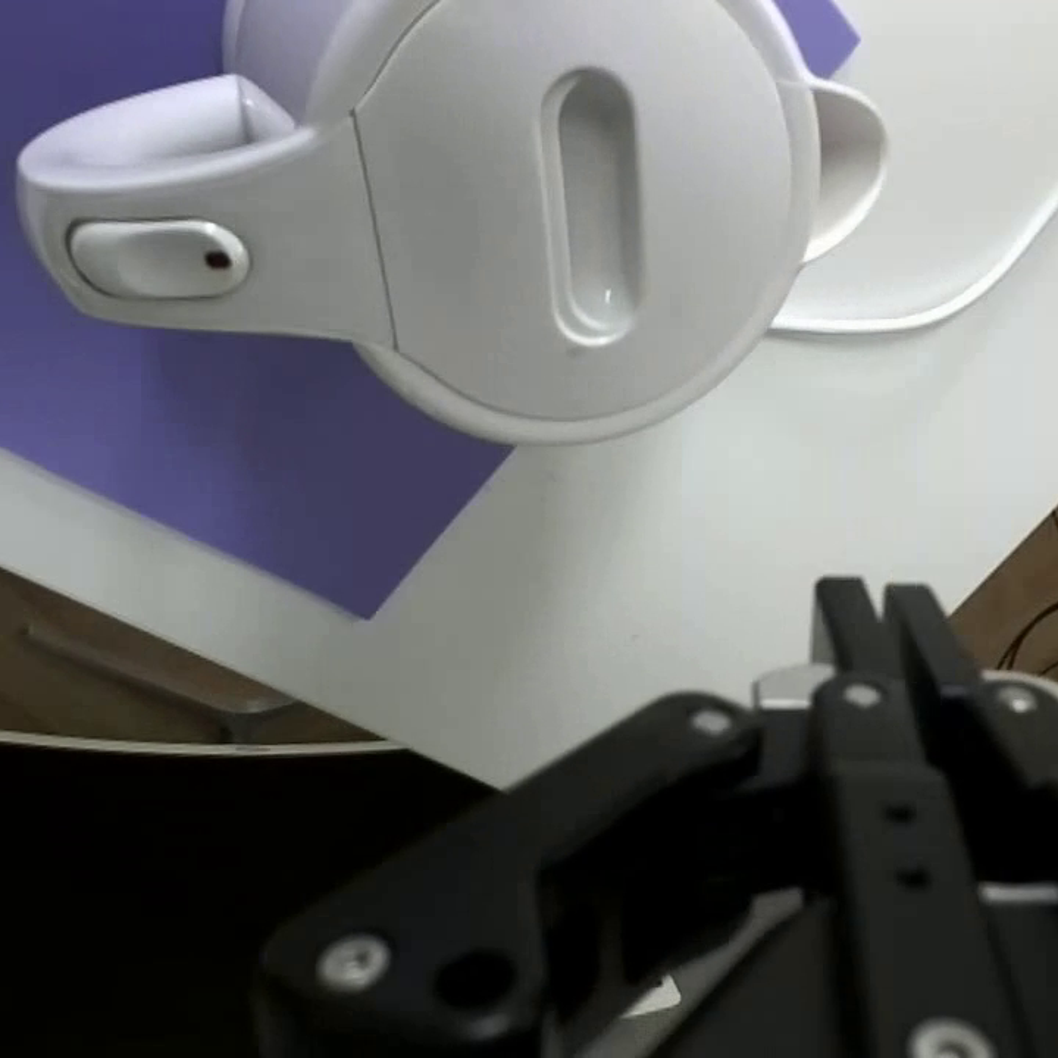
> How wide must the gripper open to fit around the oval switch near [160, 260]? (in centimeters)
1.7
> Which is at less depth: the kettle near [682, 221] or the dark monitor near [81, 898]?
kettle
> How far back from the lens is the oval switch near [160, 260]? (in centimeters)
22.5
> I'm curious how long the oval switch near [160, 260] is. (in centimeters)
3.9
